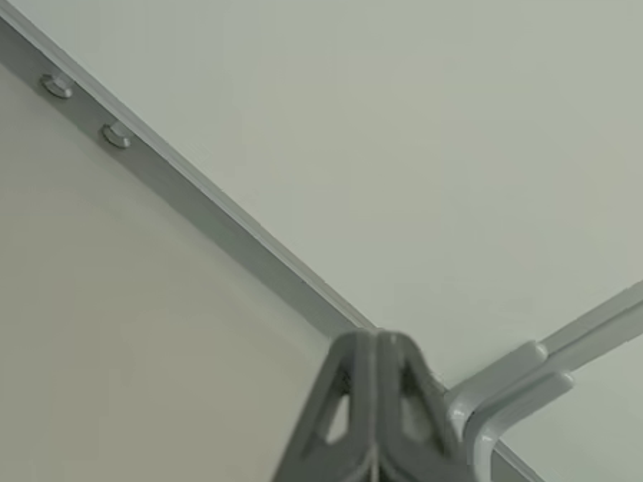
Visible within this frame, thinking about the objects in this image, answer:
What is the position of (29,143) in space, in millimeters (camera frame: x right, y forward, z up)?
(-326, 813, 108)

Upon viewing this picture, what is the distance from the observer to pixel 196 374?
2.561 feet

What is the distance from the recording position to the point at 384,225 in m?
0.89

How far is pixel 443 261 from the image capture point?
0.91 meters

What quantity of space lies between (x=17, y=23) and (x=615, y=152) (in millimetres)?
689

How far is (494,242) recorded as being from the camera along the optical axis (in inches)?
34.82

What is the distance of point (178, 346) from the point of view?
78.6cm

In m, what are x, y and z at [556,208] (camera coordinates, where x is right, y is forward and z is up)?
(0.287, 0.850, 0.040)

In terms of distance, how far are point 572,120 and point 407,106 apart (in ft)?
0.61

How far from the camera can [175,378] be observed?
75.6cm

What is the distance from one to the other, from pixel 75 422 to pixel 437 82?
1.694ft

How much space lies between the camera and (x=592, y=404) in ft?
3.26

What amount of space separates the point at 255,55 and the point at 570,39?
338 mm

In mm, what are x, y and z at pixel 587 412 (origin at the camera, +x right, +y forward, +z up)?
(398, 1004, -255)

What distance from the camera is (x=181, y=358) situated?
77.8 cm

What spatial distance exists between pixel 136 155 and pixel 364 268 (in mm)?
321

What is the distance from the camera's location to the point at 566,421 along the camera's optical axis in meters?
1.02

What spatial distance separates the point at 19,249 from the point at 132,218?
17.0 cm
